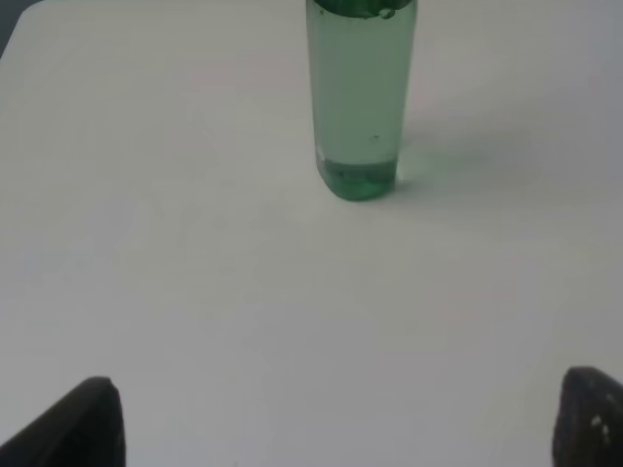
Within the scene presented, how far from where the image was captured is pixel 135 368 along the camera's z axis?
41.6 cm

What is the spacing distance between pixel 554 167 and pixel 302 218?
0.668ft

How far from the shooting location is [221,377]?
41.3 cm

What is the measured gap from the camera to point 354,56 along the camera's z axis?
15.78 inches

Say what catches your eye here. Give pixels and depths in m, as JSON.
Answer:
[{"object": "bottle", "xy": [360, 84], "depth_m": 0.418}]

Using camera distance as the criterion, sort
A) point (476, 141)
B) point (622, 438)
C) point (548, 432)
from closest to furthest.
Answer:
1. point (622, 438)
2. point (548, 432)
3. point (476, 141)

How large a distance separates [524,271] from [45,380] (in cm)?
32.0

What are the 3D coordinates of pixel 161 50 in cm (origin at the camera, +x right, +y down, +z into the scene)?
(-13.6, -16.6, 60.9)

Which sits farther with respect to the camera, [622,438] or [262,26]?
[262,26]

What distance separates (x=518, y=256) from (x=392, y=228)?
0.090 metres

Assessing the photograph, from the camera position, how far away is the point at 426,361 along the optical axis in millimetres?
421

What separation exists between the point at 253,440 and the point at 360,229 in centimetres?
17.1

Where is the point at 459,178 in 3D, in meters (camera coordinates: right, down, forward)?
(0.115, -0.042, 0.518)

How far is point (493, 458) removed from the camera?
0.384 metres

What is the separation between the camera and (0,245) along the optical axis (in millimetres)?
472

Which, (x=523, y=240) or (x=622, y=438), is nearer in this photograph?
(x=622, y=438)

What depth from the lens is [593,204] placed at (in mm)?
504

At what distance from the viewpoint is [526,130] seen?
1.812ft
